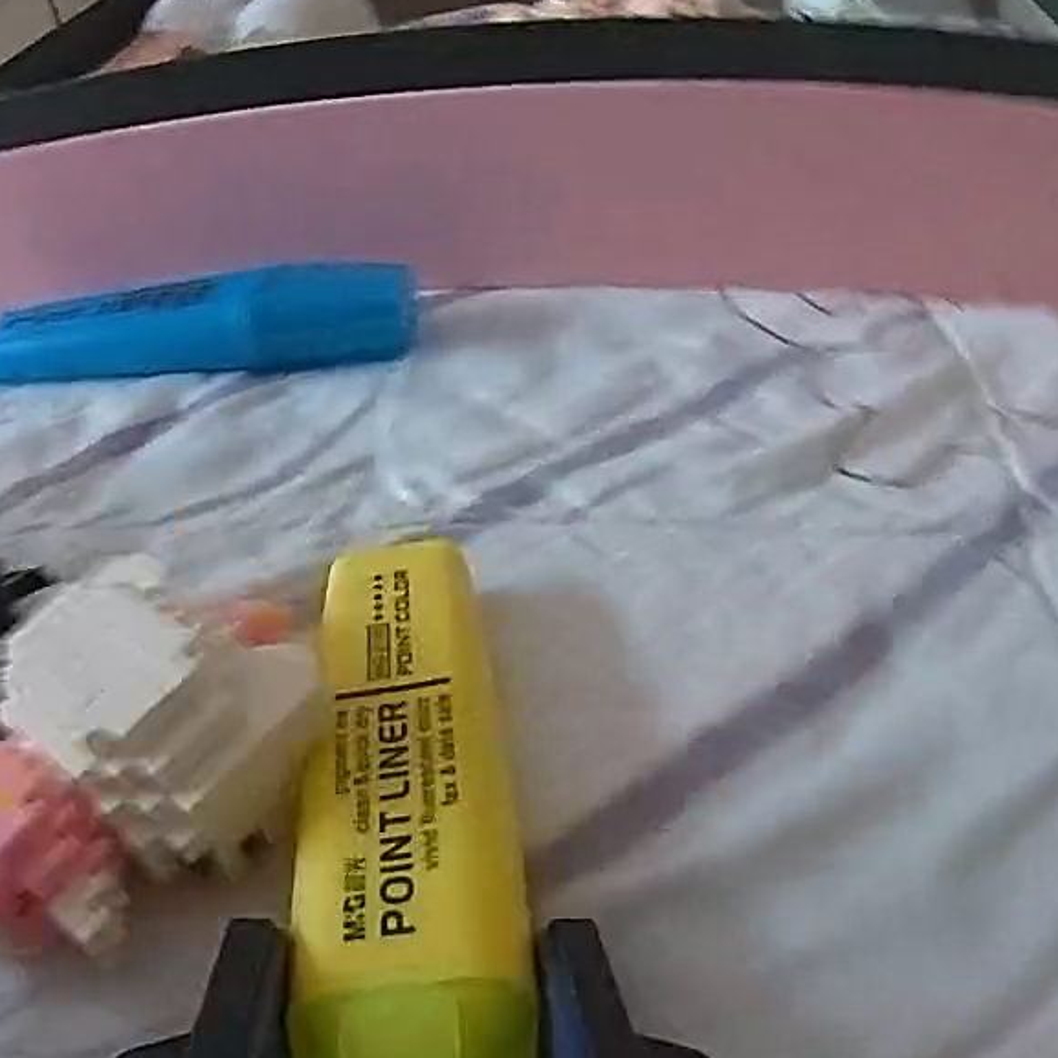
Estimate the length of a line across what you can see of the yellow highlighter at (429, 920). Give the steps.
Actual size ≈ 2.4 cm
Endpoints: (292, 922), (527, 919)
Size in pixels = √((527 − 292)² + (922 − 919)²) = 235 px
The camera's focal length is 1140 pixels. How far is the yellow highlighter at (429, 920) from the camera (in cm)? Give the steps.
Distance from the camera = focal length × actual size ÷ size in pixels = 1140 × 2.4 ÷ 235 = 11.6 cm
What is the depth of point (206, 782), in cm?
12.6
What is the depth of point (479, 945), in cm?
10.9
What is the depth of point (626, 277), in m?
0.225
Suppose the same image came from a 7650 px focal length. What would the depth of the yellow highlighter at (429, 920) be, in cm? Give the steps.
Distance from the camera = focal length × actual size ÷ size in pixels = 7650 × 2.4 ÷ 235 = 78.1 cm
